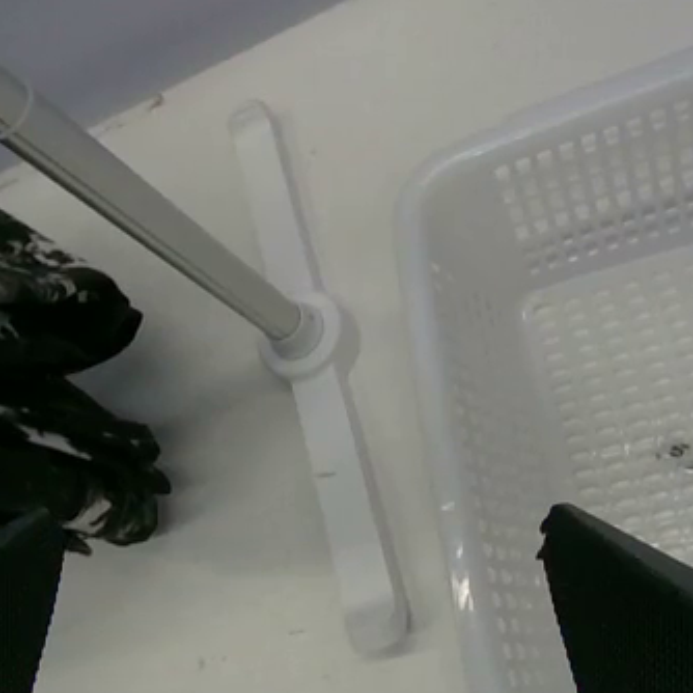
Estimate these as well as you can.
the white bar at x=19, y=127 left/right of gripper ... Left.
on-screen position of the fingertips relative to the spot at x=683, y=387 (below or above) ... Below.
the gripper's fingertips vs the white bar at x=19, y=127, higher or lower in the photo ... Lower.
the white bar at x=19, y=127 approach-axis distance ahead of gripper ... 7.1 inches.
